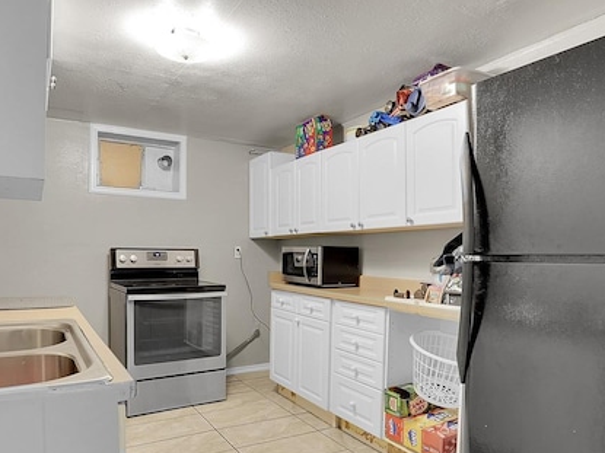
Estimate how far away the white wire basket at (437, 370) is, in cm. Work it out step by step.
Edges: (432, 331), (438, 407)
Real size ≈ 38.8 cm
Size in pixels = √((438 - 432)² + (407 - 331)²) = 76 px
Focal length ≈ 420 px
Depth = focal length · real size / size in pixels = 420 · 38.8 / 76 = 214.4 cm
